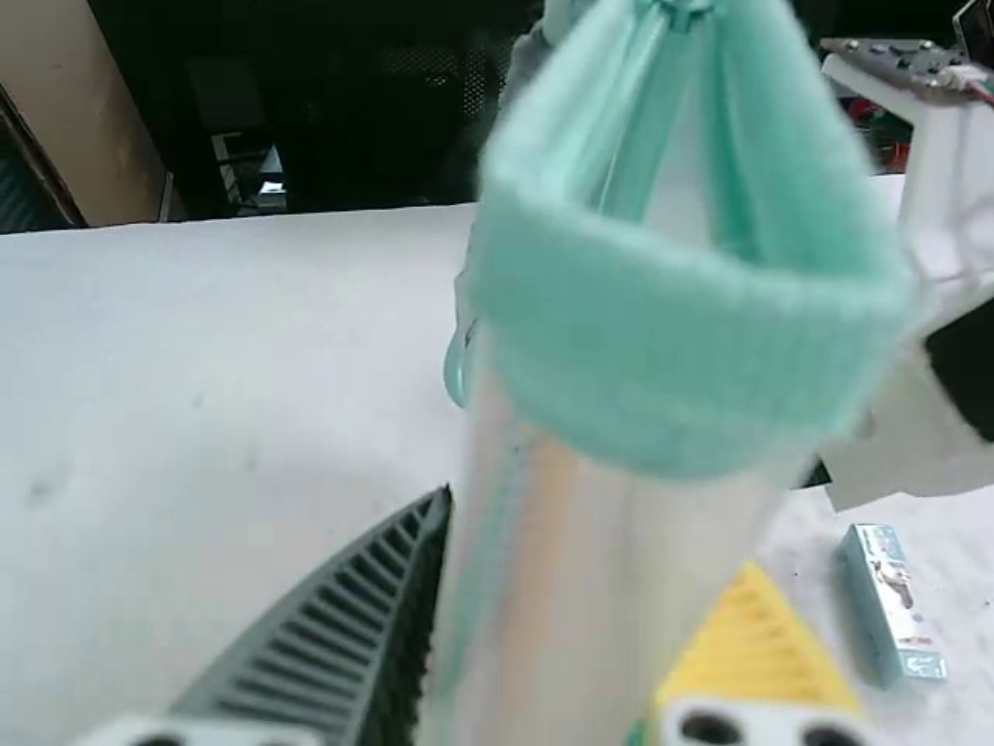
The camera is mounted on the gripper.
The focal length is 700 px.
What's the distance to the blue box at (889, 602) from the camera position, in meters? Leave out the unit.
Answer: 0.242
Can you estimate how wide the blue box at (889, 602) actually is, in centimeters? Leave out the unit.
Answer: 2.2
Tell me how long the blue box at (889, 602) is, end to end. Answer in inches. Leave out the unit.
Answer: 2.3
